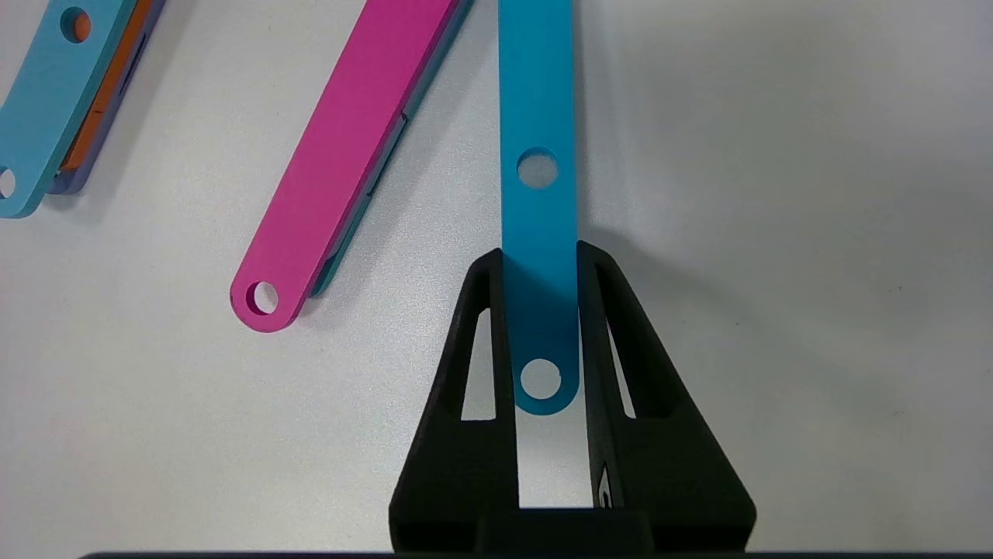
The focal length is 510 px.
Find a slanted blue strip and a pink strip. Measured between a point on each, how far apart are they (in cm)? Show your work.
Slanted blue strip: pixel (525, 223), depth ≈ 12.3 cm
Pink strip: pixel (398, 29), depth ≈ 12.6 cm
Offset across the image ≈ 5.8 cm
Depth offset = 12.6 - 12.3 = 0.3 cm
Straight-line distance = √(offset across the image² + depth offset²) = √(5.8² + 0.3²) = 5.8 cm
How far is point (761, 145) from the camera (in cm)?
12.7
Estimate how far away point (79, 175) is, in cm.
15.2
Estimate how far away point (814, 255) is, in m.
0.13
